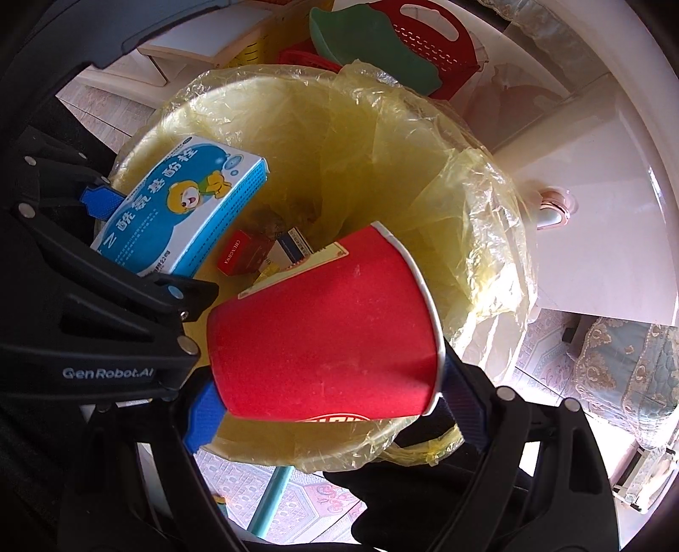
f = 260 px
**What's the distance between the spot at pixel [431, 327] and the spot at pixel [471, 312]? Measure in m.**
0.051

**How far is the spot at pixel [345, 359] from where the picture was taken? Measure in m.**
0.083

**Quick one: depth of the spot at pixel [368, 302]? Measure in m.**
0.087

**depth from camera for the spot at pixel [471, 312]
Measure in m.**
0.121

**Tell me how far into the scene the spot at pixel [349, 318] sits, measured from the camera. Measure in m.**
0.086

**Say the depth of the spot at pixel [529, 387]. Measure in m.**
0.560

